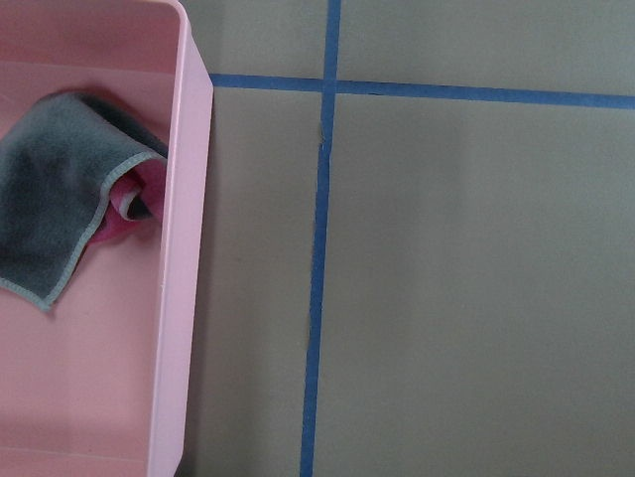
Operator: the depth at the spot at column 45, row 455?
Robot: 0.358 m
Operator: What is the direct line distance between the spot at column 584, row 302 and the spot at column 45, row 455?
Robot: 0.439 m
Operator: I want to know how far the spot at column 164, row 40 is from the spot at column 130, row 23.
Robot: 0.023 m
